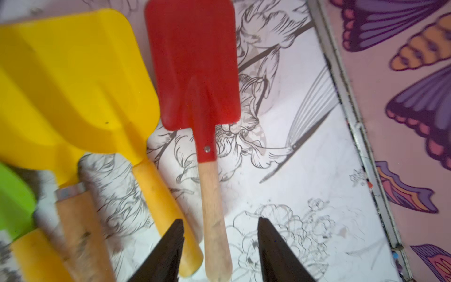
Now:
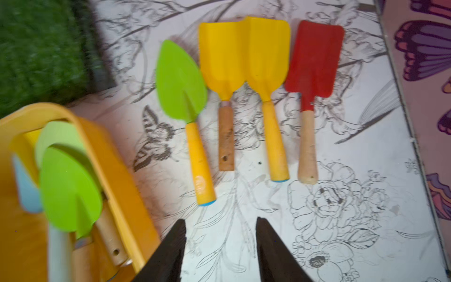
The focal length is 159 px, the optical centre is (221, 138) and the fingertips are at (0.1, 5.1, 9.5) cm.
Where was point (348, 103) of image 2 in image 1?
[268, 120]
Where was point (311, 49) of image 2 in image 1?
[186, 50]
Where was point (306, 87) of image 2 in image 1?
[195, 118]
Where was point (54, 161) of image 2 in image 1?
out of view
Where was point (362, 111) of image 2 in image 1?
[290, 126]
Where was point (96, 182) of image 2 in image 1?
out of view
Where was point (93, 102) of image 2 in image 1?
out of view
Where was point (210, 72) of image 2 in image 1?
[19, 139]
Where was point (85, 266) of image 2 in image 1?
out of view
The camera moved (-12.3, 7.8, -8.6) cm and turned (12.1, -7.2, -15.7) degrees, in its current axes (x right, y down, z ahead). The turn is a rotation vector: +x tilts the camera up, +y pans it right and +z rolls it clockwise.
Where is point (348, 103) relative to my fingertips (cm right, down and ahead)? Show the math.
Match in image 1: (268, 120)
Lens distortion: small
Corrected for the turn = (268, 120) rotated by (-12.1, 7.2, 15.7) degrees = (290, 170)
Shift in y = 170 - 103 = 67 px
Pixels from centre = 170 - 138 = 32 px
Depth = (focal length * move down - pixels from centre * move ahead) / shift = (159 * 7.8 - 32 * (-8.6)) / 67 = (1240.2 - (-275.2)) / 67 = 1515.4 / 67 = 22.6 cm
Right of the camera ≈ 18.1 cm
Down from the camera ≈ -4.7 cm
Offset = (right, down, depth) - fingertips = (18.1, -4.7, 22.6) - (0.1, 5.1, 9.5) = (18.0, -9.8, 13.1) cm
If I closed now, would that point be between the fingertips? no
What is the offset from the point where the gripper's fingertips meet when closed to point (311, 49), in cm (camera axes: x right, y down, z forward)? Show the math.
Match in image 1: (186, 50)
Lens distortion: small
Corrected for the turn = (186, 50) rotated by (-12.1, 7.2, 15.7) degrees = (227, 87)
Shift in x = 227 - 311 = -84 px
Pixels from centre = 227 - 221 = 6 px
Depth = (focal length * move right - pixels from centre * move ahead) / shift = (159 * (-12.3) - 6 * (-8.6)) / (-84) = (-1955.7 - (-51.6)) / (-84) = -1904.1 / (-84) = 22.7 cm
Right of the camera ≈ 12.9 cm
Down from the camera ≈ -11.9 cm
Offset = (right, down, depth) - fingertips = (12.9, -11.9, 22.7) - (0.1, 5.1, 9.5) = (12.8, -17.0, 13.2) cm
If I closed now, would that point be between the fingertips? no
